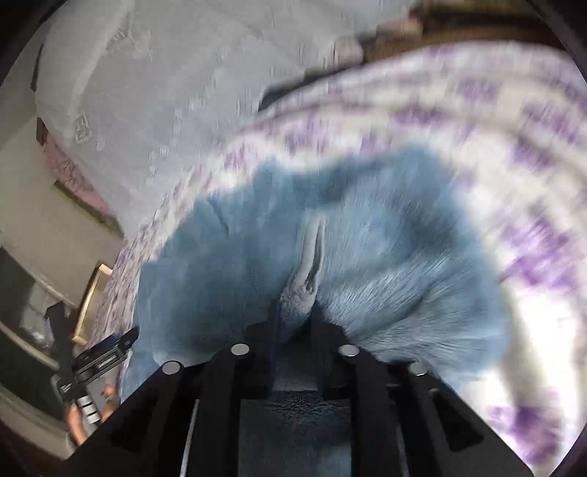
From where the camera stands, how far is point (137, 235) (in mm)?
760

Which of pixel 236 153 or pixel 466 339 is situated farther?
pixel 236 153

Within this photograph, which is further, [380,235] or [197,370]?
[380,235]

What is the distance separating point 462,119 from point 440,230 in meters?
0.135

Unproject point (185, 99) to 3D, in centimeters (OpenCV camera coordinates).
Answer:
(-31.2, -42.3, 47.9)

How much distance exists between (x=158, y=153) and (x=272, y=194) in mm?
676

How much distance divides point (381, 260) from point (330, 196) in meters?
0.082

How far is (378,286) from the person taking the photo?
0.327 feet

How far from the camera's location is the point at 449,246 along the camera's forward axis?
88 mm

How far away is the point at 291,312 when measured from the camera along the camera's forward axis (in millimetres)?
117

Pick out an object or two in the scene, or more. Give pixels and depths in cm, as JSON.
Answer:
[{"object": "blue garment", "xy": [349, 239], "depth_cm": 12.3}]

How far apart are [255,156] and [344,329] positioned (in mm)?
313

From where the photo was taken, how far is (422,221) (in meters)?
0.100

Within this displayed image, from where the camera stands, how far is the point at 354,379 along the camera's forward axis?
0.208 ft

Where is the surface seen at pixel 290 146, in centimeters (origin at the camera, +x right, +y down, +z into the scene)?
(-0.6, -13.9, 28.3)

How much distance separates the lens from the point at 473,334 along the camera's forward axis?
6.9cm

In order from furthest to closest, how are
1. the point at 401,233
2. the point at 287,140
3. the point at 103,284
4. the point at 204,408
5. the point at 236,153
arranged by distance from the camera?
1. the point at 103,284
2. the point at 236,153
3. the point at 287,140
4. the point at 401,233
5. the point at 204,408

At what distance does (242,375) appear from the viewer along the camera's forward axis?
0.070 metres
